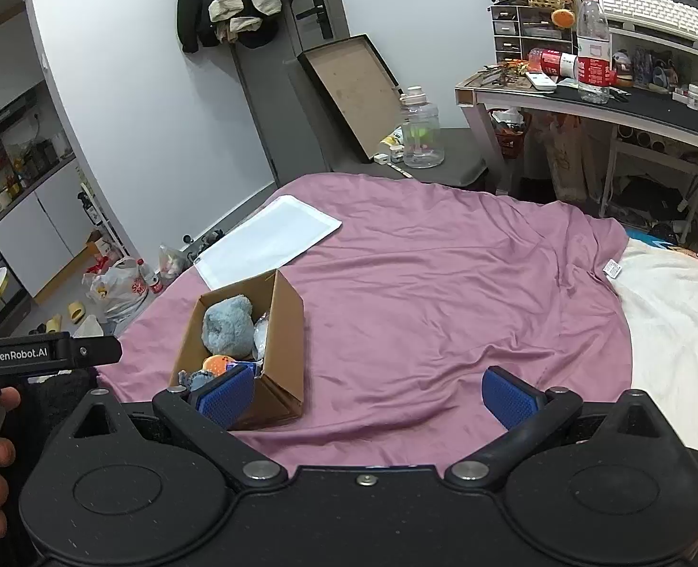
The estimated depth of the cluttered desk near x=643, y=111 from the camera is 42 cm.
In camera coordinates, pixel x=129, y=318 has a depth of 149 cm.
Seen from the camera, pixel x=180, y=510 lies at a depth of 4 cm.
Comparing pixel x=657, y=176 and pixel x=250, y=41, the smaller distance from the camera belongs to pixel x=657, y=176.
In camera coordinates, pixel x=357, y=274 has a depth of 61 cm.
